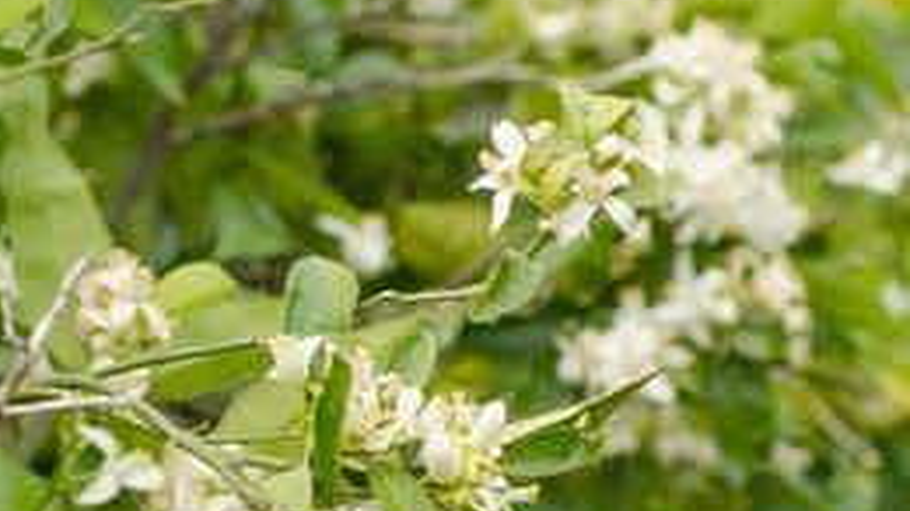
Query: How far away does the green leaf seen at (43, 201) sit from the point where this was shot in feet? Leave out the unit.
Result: 3.7
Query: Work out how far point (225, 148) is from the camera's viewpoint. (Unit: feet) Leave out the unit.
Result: 4.3
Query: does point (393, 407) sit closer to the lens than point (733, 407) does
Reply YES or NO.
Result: YES.
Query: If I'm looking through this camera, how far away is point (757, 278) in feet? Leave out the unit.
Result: 4.0
